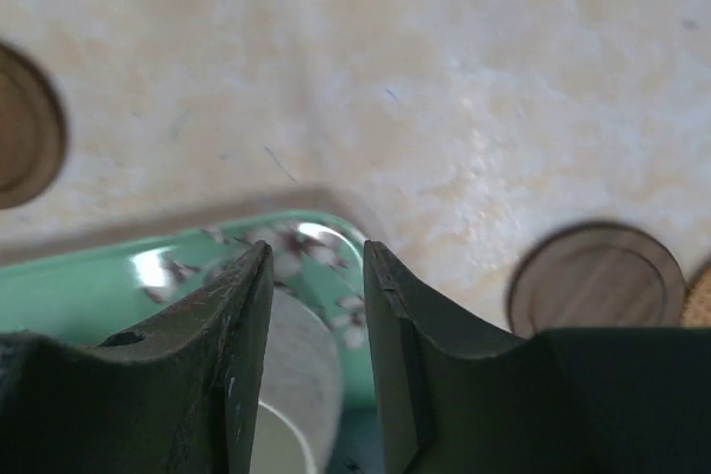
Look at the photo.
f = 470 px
**my fingertips and the dark brown round wooden coaster at (x=6, y=118), less than 360mm apart? Answer yes or no.**
yes

